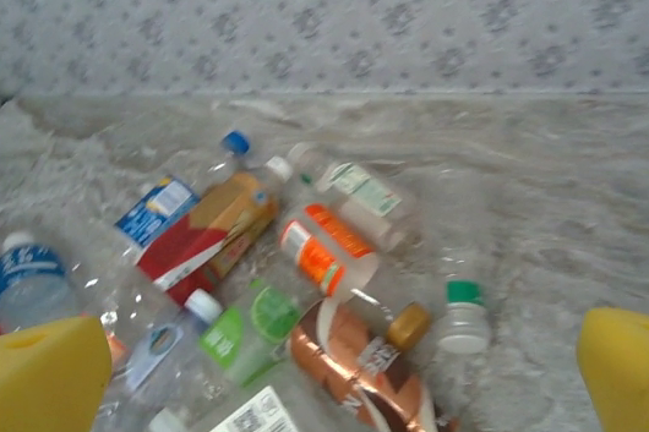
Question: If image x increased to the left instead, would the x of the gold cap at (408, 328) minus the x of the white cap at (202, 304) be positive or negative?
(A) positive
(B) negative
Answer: B

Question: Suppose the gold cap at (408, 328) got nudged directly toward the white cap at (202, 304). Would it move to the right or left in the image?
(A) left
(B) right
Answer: A

